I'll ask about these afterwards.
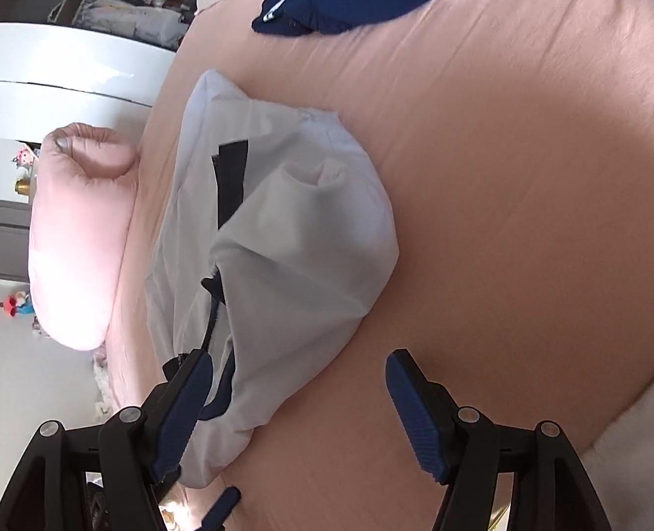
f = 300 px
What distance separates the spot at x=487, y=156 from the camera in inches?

4.6

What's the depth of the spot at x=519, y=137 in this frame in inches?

4.2

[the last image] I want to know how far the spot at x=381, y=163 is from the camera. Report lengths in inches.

6.3

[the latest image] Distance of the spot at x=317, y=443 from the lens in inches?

6.7

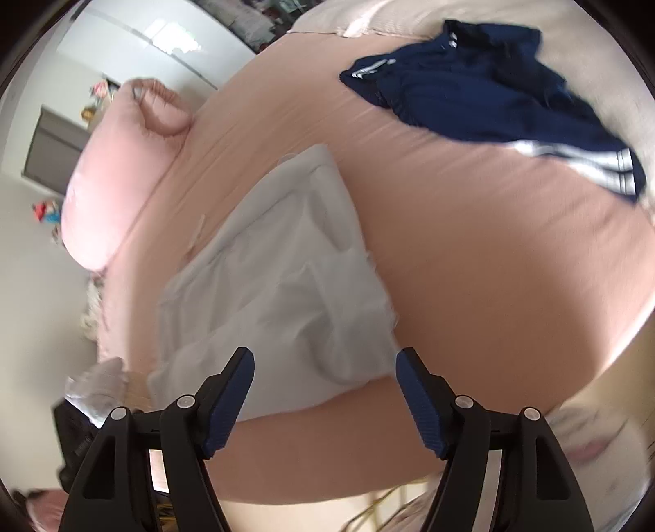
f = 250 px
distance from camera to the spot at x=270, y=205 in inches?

11.1

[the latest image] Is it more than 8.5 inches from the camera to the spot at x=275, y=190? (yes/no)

Yes.

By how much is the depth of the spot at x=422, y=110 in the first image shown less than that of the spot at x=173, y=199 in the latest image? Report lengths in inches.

16.3

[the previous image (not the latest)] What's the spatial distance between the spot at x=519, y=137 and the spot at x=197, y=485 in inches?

13.9

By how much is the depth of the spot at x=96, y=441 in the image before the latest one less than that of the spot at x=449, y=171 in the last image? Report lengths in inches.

5.2

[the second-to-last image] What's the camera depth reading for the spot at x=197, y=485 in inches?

8.6

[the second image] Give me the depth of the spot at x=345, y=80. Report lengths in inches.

11.7

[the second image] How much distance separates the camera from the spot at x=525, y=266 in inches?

5.5

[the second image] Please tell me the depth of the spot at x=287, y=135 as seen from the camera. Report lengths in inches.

13.3

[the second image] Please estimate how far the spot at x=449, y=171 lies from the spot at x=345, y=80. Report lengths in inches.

10.0

